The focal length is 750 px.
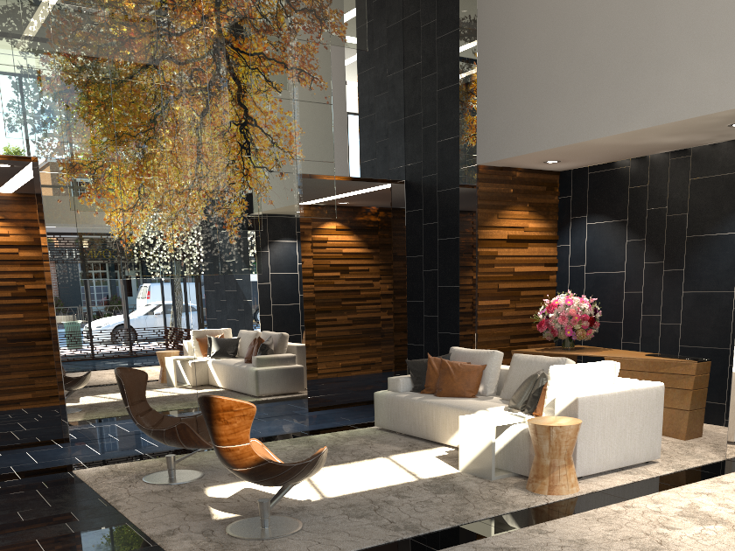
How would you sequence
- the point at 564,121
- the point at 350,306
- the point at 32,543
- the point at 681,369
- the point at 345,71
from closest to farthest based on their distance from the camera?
the point at 32,543 < the point at 681,369 < the point at 564,121 < the point at 345,71 < the point at 350,306

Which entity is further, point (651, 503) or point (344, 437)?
point (344, 437)

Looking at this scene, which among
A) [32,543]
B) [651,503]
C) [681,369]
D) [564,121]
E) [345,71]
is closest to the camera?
[32,543]

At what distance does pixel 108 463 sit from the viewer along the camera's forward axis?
6.63 meters

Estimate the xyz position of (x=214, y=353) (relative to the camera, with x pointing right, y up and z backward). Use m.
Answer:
(-1.73, -0.88, -8.57)

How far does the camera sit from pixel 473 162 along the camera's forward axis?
29.4 feet

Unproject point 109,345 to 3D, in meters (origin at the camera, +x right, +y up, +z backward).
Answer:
(-2.70, -0.72, -7.95)

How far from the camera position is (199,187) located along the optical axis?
760cm

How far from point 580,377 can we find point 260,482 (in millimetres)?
2765

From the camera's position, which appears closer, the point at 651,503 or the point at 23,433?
the point at 651,503

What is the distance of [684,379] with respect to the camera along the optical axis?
7114mm

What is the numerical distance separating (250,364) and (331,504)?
3.88 metres

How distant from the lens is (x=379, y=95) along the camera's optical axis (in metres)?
9.87

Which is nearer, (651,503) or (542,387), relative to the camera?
(651,503)

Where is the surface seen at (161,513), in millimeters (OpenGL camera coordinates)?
(-1430, -1619, -5003)

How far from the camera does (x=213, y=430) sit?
4.35 meters

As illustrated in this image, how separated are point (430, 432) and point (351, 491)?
5.88ft

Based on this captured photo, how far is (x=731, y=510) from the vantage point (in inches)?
187

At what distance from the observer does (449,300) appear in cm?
931

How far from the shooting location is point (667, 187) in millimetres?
8326

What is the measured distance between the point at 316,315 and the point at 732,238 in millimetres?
6739

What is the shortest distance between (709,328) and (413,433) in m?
3.25

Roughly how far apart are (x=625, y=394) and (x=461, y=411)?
149 cm
